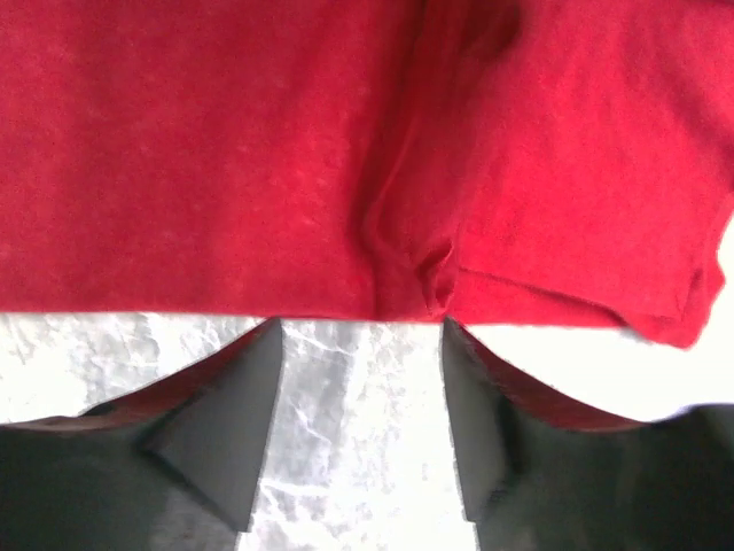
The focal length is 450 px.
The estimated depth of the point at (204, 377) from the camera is 4 inches.
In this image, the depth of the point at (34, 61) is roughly 5 inches.
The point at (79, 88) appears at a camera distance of 6 inches.
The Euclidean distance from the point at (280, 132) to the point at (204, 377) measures 4 inches.
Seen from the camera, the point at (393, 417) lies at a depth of 9 inches.
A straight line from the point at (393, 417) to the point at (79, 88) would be 8 inches long.
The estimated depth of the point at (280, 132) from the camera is 7 inches.
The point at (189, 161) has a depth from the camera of 6 inches.
